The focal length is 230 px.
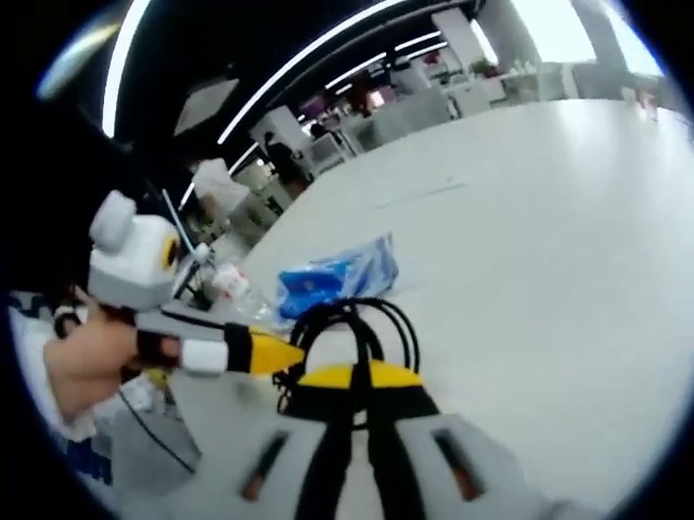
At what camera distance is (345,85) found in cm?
448.6

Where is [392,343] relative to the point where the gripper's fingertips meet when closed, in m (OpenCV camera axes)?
(0.024, 0.028, 0.093)

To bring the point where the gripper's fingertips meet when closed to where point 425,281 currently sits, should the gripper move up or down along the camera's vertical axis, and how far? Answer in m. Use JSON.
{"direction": "up", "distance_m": 0.034}

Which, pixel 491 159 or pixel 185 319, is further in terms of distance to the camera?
pixel 491 159

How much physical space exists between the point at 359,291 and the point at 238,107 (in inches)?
202.10

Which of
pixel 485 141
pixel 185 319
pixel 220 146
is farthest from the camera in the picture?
pixel 220 146

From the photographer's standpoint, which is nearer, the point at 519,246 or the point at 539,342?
the point at 539,342

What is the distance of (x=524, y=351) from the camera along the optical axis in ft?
0.453

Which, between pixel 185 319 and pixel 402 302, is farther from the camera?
pixel 402 302

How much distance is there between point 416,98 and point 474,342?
1.311m

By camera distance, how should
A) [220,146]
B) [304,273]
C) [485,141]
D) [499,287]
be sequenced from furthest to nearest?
1. [220,146]
2. [485,141]
3. [304,273]
4. [499,287]

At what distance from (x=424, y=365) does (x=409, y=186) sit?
39.0 cm

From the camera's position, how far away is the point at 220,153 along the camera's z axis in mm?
4691

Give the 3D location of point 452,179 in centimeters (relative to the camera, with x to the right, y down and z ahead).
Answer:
(18.7, -16.4, 39.7)

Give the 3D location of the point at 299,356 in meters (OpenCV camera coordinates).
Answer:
(-0.044, 0.073, 0.161)

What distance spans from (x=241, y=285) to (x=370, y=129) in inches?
59.45

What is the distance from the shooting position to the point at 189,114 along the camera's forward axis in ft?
6.293

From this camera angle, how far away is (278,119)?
4.838m

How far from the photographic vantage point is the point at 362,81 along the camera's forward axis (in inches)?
95.10

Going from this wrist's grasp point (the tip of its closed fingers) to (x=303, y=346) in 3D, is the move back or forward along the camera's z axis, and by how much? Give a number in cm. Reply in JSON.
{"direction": "forward", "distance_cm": 5.2}

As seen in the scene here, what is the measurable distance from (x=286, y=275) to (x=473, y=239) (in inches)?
10.49

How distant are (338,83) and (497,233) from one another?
244.75 inches

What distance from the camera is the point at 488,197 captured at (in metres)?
0.299

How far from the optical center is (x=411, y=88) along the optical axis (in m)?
1.802

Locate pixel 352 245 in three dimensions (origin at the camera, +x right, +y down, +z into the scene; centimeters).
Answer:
(-0.8, -3.1, 41.1)

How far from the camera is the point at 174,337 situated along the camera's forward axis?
0.104 meters

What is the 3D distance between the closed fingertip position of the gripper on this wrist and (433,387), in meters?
0.082
